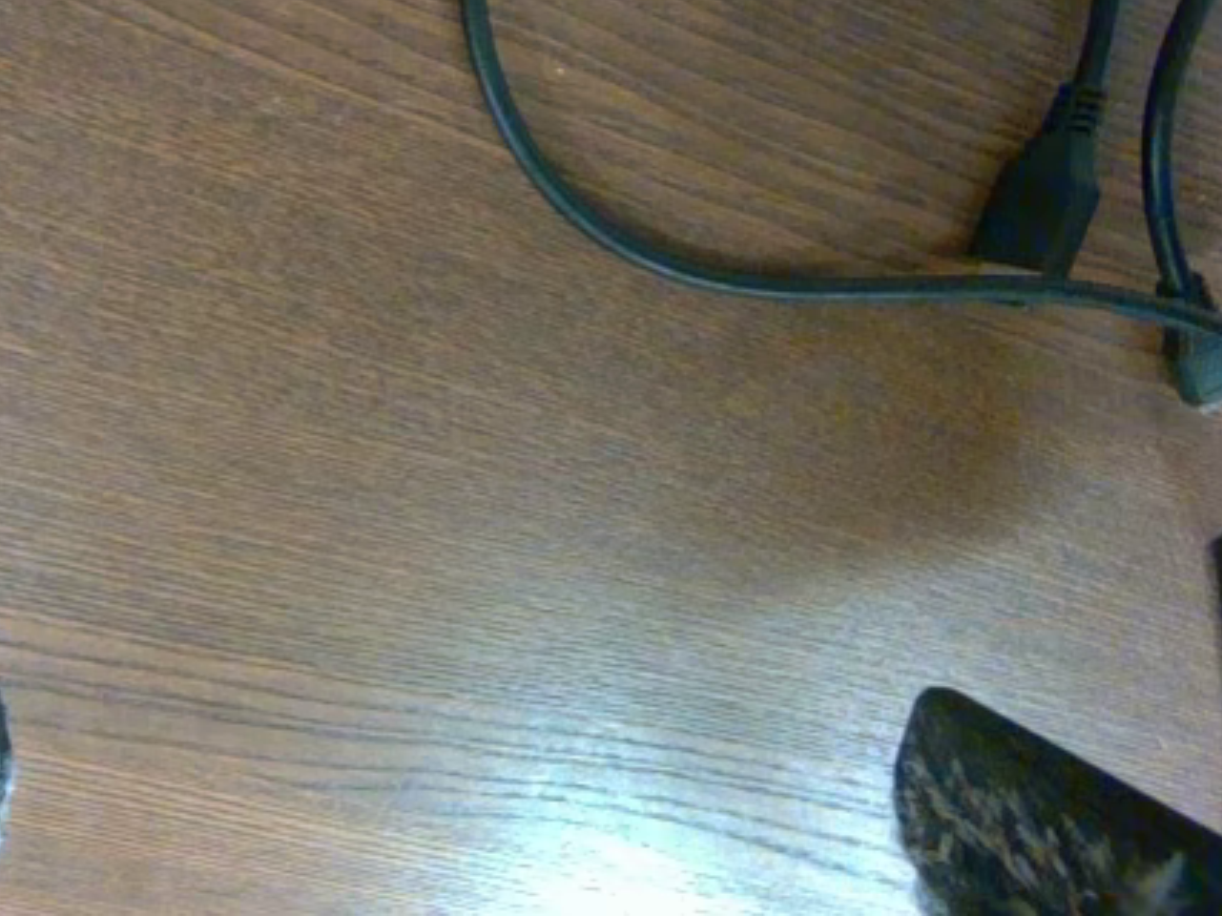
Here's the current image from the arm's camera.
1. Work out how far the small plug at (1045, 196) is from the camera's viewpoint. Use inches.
8.5
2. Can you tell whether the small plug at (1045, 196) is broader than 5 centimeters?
No
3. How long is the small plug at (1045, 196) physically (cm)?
4.4
